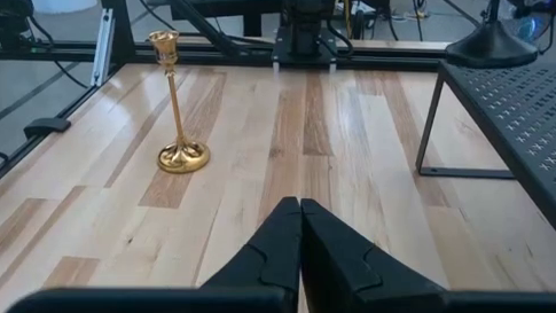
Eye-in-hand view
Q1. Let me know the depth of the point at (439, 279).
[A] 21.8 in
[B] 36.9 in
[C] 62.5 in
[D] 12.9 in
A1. D

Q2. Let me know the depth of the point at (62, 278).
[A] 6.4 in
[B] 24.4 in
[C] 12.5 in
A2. C

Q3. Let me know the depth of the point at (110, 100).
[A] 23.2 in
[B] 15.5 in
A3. A

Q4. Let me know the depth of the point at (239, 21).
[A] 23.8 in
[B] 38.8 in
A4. B

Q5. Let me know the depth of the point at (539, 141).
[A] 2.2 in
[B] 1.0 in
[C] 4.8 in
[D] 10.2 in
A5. D

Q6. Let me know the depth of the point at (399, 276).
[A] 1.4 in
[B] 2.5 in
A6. B

